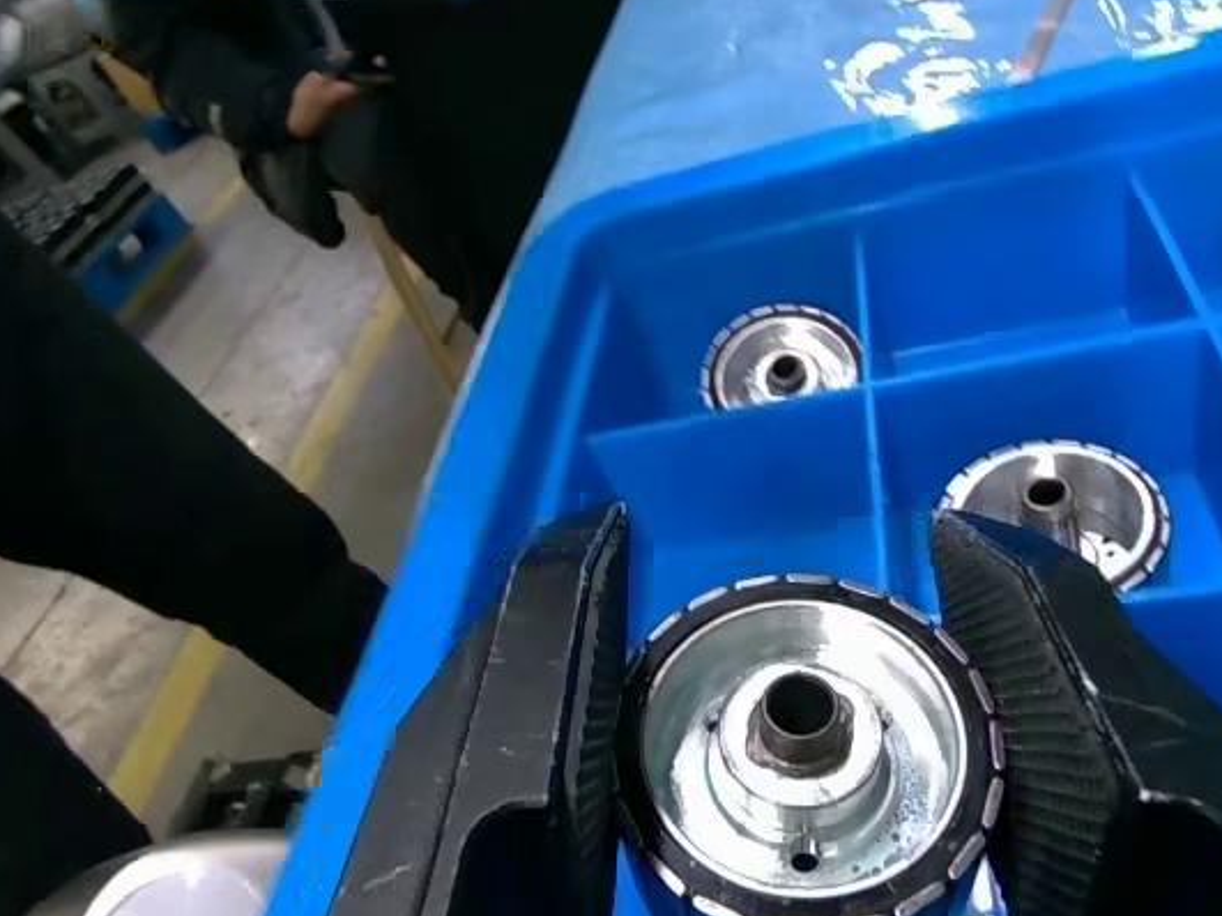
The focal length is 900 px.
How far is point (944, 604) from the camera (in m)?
0.098
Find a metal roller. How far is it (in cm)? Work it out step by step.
Position in the image: (1087, 495)
Edges: (981, 458), (1167, 544)
Apparent size = √((1167 − 981)² + (544 − 458)²) = 205 px
Real size ≈ 3.2 cm
Distance from the camera = focal length × real size ÷ apparent size = 900 × 3.2 ÷ 205 = 14.0 cm
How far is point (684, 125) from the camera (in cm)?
34.9
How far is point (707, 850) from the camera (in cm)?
7.5
